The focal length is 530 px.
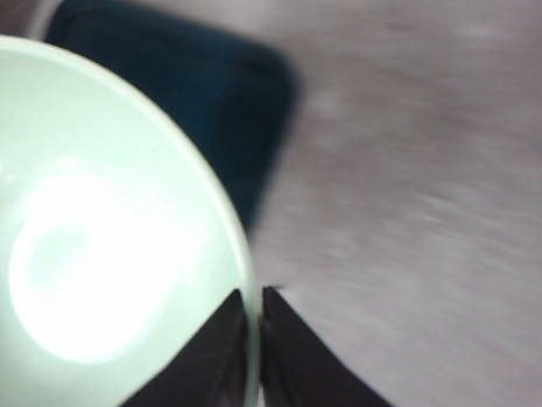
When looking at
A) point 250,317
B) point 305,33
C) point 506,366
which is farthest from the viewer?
point 305,33

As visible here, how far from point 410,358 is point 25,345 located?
19.2 centimetres

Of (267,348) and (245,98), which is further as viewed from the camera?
(245,98)

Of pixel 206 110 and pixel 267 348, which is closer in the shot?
pixel 267 348

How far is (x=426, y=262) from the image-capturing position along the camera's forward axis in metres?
0.28

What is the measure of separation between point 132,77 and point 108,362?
19.1cm

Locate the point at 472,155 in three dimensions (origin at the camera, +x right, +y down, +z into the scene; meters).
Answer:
(0.107, -0.026, 0.284)

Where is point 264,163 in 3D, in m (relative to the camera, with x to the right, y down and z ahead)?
(-0.004, -0.022, 0.294)

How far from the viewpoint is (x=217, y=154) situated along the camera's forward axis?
0.30 metres

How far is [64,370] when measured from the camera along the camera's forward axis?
0.17 m

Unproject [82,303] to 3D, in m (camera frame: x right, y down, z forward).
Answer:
(-0.061, 0.032, 0.170)

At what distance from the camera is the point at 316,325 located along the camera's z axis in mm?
290

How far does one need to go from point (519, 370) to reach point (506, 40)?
0.562ft

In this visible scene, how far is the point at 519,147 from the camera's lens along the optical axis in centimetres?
28.1

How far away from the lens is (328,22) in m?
0.30

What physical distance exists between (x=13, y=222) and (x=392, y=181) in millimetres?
192

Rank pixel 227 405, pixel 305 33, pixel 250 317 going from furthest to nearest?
1. pixel 305 33
2. pixel 250 317
3. pixel 227 405

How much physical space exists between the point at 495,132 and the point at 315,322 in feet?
0.46

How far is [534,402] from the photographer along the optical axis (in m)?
0.27

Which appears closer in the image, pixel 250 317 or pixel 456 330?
pixel 250 317

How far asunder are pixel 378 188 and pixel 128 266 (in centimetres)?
16.2

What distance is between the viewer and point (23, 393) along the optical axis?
0.542ft

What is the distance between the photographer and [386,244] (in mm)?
287
